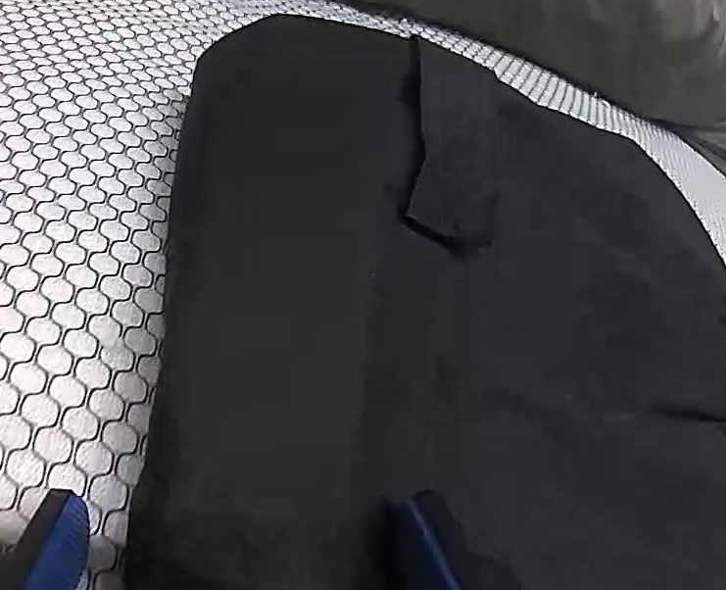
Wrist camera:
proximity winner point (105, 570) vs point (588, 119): point (105, 570)
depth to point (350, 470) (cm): 12.5
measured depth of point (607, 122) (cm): 50.1
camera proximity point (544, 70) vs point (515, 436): point (515, 436)
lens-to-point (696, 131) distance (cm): 60.7
